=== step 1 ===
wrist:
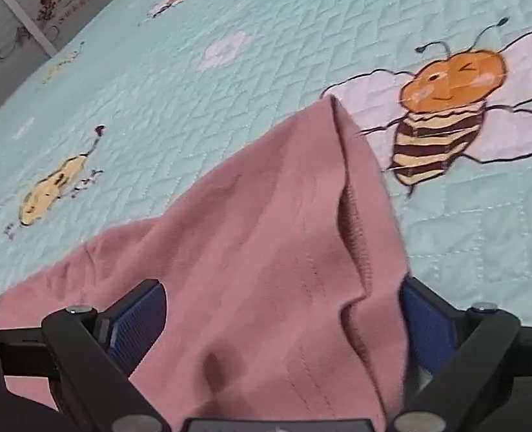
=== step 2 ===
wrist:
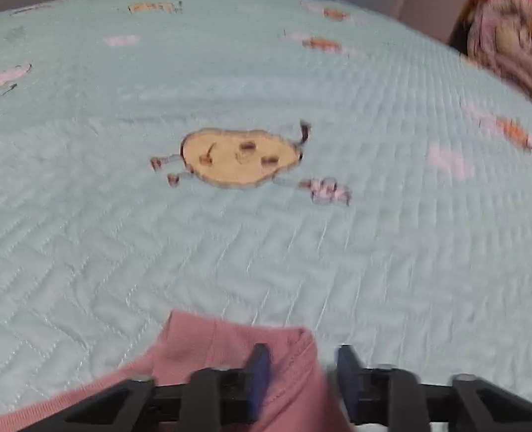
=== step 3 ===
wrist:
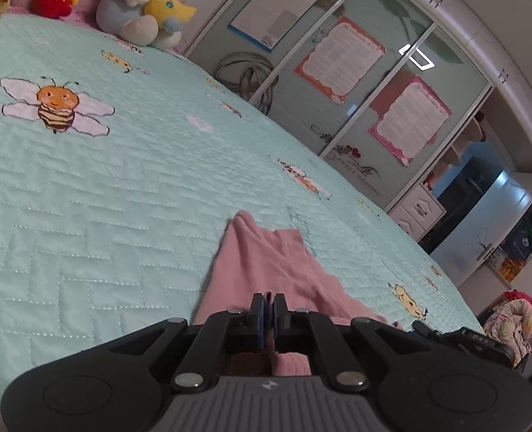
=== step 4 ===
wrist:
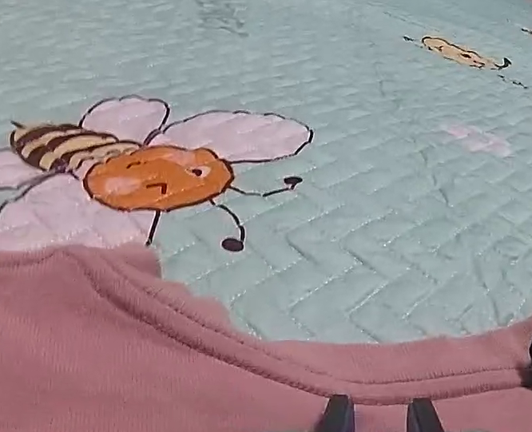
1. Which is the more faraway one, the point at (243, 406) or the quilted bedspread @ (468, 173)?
The quilted bedspread @ (468, 173).
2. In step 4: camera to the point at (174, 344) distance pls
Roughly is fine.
170 mm.
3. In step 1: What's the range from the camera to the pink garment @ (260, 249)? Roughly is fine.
184 mm.
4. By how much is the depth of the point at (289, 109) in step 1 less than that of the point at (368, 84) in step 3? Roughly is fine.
1573 mm.
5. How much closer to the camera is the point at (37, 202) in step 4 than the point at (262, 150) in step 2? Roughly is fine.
55 mm.
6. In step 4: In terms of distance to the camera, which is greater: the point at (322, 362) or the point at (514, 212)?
The point at (514, 212).
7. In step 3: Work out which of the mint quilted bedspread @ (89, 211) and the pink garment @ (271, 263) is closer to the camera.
The mint quilted bedspread.
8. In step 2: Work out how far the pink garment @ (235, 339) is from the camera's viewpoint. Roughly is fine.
152 mm.
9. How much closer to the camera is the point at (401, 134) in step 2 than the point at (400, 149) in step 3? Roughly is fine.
1599 mm.
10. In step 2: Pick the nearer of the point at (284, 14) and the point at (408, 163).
The point at (408, 163).
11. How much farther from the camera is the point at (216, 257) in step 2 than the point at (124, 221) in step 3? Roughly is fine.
35 mm.
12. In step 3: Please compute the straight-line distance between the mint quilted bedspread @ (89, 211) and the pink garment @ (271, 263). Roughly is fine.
134 mm.
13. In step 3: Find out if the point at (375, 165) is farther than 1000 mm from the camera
Yes.
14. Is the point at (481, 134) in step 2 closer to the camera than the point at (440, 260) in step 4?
No.
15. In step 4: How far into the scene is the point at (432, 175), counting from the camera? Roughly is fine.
321 mm.
